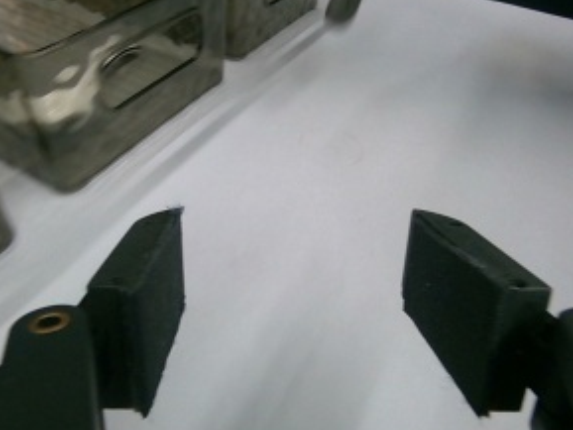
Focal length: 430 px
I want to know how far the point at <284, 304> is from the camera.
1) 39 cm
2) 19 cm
2
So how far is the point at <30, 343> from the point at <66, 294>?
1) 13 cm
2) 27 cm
1
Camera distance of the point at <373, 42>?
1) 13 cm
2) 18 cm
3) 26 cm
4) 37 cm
4
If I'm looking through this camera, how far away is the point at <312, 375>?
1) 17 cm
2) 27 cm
1
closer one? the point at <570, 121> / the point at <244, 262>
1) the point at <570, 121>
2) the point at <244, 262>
2
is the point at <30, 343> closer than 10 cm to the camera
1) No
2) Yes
2
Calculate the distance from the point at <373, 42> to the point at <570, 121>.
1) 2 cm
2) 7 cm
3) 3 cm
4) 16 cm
4
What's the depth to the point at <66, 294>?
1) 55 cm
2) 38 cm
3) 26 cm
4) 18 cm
4
